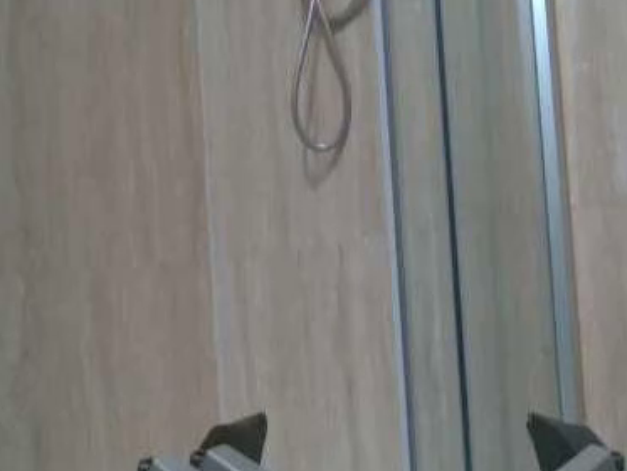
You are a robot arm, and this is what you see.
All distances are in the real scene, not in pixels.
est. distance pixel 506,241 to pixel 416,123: 42.8 cm.
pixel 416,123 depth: 58.1 cm.
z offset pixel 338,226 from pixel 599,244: 29.3 cm.
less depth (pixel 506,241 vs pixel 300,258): Pixel 506,241.
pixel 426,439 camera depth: 56.5 cm.
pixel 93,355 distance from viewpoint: 115.4 cm.
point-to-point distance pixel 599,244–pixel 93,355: 97.8 cm.
